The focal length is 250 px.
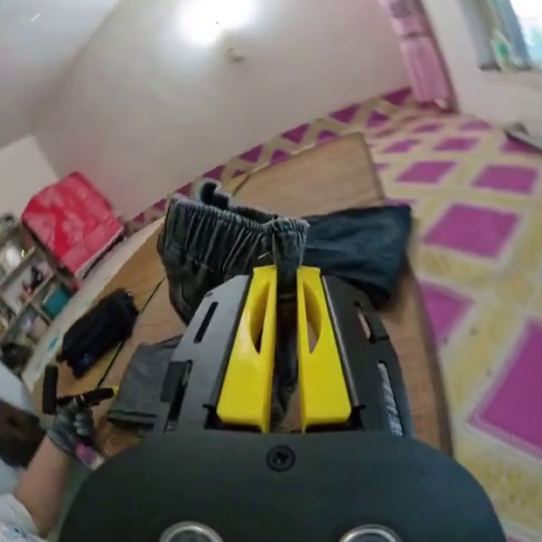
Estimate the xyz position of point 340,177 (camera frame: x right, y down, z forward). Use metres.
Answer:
(0.271, -0.369, 0.905)

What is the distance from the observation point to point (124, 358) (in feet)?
2.093

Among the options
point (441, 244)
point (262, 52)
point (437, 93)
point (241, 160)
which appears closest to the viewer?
point (441, 244)

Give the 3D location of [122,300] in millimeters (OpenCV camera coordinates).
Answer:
(-538, 107, 805)

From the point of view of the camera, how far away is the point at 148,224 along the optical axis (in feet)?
8.038

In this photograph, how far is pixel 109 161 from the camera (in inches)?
81.04

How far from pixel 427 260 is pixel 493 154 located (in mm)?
546

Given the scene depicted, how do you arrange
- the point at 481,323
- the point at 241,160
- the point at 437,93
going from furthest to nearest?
the point at 241,160
the point at 437,93
the point at 481,323

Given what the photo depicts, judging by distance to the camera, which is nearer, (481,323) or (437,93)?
(481,323)

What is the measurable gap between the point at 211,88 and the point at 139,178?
114.7 cm

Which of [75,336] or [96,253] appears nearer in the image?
[75,336]

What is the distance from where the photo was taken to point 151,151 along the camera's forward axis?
1.921m

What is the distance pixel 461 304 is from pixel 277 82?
173.8 centimetres

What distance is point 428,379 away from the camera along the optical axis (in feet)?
0.766

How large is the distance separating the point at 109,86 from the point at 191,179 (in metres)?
1.223

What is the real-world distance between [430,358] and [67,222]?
2.973 metres

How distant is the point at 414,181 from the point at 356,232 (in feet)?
1.049

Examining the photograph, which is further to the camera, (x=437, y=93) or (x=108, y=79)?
(x=108, y=79)

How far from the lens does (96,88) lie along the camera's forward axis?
1.567m

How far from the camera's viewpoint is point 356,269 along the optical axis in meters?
0.404

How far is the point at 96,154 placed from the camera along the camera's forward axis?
2.026 meters

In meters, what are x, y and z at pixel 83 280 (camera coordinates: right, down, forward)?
(-1.920, 0.100, 2.119)

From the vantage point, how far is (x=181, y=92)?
1542 millimetres
